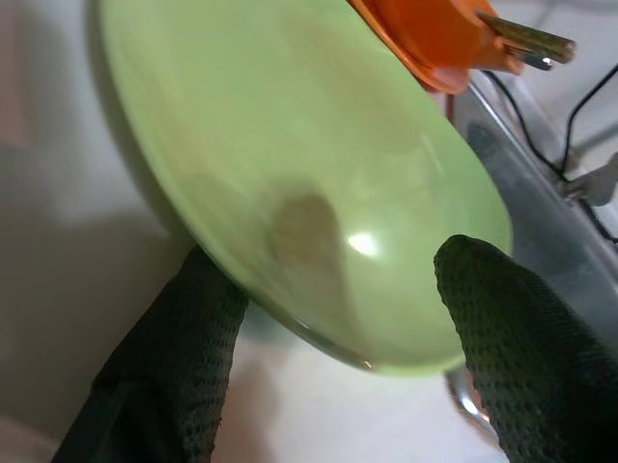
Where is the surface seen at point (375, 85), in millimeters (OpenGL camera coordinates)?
(38, 91, -229)

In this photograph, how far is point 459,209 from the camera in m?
0.217

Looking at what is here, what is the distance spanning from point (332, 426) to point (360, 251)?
6.3cm

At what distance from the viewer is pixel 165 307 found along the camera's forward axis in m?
0.066

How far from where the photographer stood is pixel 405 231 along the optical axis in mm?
176

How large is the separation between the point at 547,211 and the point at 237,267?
0.539m

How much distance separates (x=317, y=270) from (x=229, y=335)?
2.31 inches

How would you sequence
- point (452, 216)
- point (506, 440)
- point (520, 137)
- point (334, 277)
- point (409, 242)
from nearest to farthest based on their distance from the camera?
point (506, 440), point (334, 277), point (409, 242), point (452, 216), point (520, 137)

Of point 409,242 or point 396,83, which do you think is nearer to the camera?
point 409,242

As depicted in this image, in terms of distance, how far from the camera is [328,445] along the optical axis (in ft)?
0.395

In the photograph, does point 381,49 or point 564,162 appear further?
point 564,162

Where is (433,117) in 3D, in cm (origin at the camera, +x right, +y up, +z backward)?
(7.6, 7.7, -24.2)

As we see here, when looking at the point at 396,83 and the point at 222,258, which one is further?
the point at 396,83

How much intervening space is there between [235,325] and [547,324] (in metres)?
0.056

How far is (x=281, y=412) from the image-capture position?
0.371 ft

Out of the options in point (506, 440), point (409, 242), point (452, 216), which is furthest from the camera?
point (452, 216)

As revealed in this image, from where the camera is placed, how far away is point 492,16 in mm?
252

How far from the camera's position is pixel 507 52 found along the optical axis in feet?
0.865

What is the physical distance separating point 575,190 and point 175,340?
0.590 m

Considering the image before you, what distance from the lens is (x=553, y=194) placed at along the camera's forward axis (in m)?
0.501

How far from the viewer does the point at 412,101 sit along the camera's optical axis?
0.794ft

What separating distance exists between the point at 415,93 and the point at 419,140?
0.037 m

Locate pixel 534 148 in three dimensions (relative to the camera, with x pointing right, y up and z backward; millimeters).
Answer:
(308, 126, -531)
